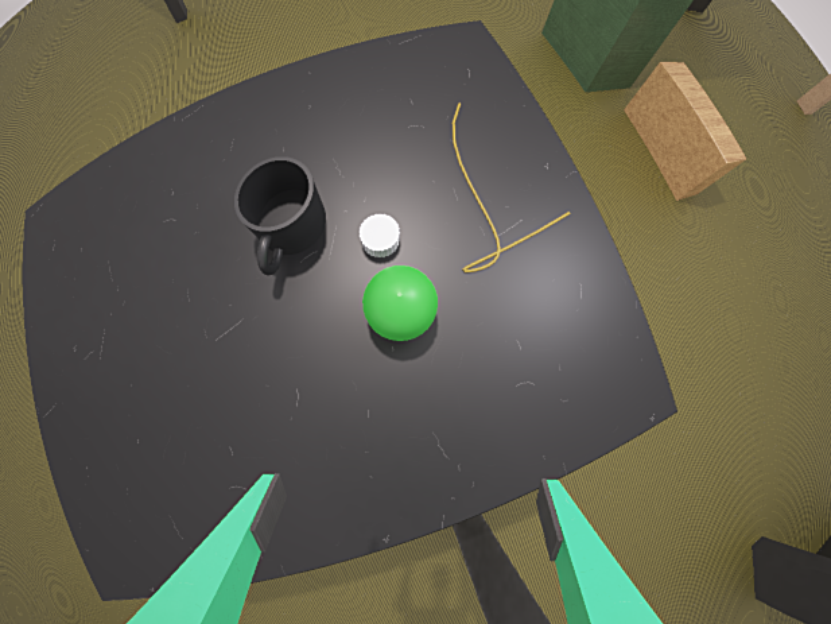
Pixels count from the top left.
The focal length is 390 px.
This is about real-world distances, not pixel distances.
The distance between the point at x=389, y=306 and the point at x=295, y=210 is 16 cm.
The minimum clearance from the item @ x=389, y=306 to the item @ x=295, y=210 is 8 cm.
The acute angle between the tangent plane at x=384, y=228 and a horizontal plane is 0°.
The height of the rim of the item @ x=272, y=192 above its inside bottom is 6 cm.
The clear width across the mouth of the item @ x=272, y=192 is 7 cm.
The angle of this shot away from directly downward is 11°.
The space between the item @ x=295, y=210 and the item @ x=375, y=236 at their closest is 4 cm.
